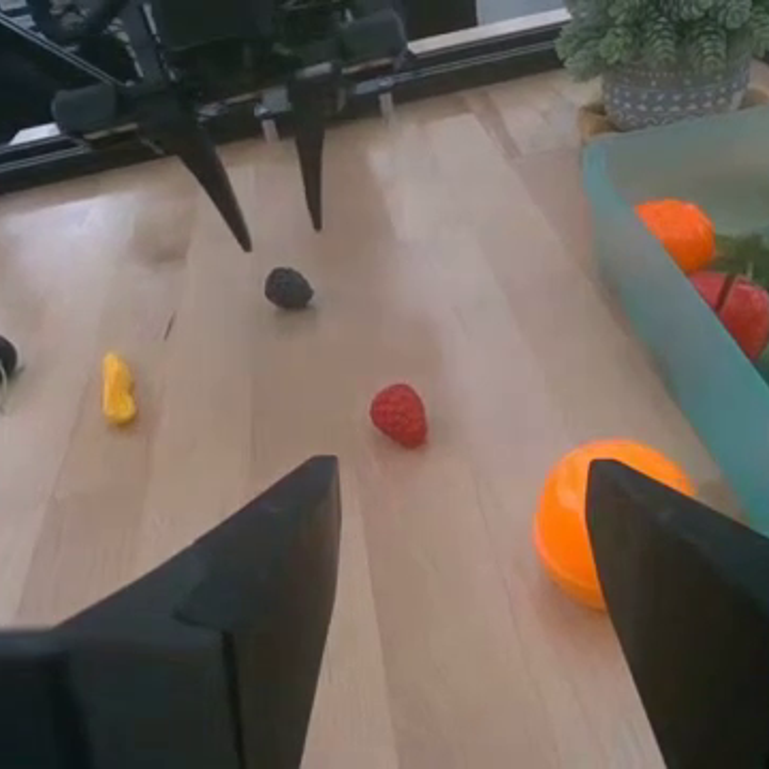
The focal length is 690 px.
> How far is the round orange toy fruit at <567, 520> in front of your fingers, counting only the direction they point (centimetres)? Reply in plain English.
Along where the gripper points, the separation between its tips and the round orange toy fruit at <567, 520> is 9.9 centimetres.
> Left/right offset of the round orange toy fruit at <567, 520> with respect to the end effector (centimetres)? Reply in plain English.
Laterally, the round orange toy fruit at <567, 520> lies away from the gripper tips by 4.2 centimetres to the right.
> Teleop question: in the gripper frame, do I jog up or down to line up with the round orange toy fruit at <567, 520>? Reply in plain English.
In the end effector's frame, pointing straight at the round orange toy fruit at <567, 520> requires the gripper to move down.
